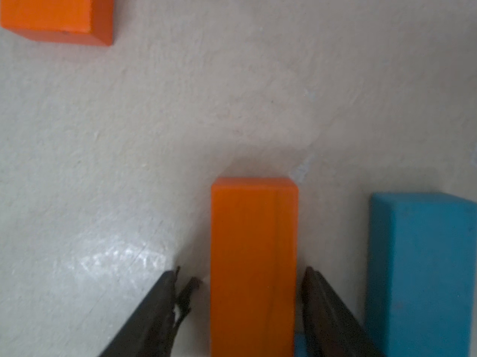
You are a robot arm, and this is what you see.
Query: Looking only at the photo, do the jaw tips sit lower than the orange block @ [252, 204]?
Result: yes
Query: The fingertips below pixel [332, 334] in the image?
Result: no
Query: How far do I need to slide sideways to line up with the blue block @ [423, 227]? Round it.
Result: right by 6 centimetres
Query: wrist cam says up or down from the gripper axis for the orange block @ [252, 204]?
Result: up
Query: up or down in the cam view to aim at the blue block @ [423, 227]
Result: up
